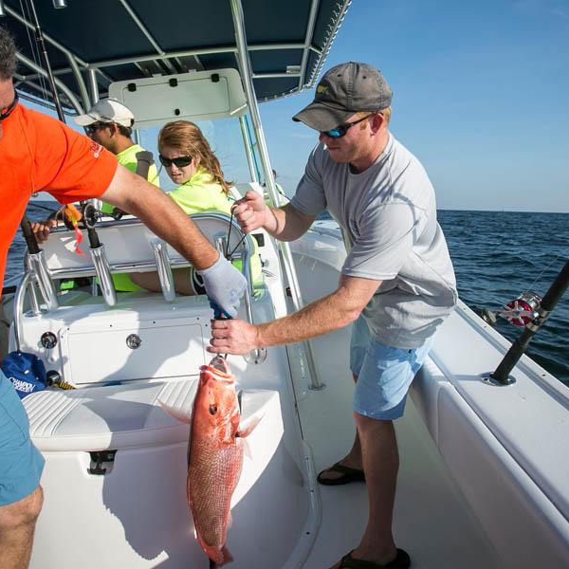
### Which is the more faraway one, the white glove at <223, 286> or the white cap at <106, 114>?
the white cap

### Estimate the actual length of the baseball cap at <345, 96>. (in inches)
8.4 inches

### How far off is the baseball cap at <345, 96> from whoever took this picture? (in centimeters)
103.1 centimeters

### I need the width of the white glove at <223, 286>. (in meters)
0.094 meters

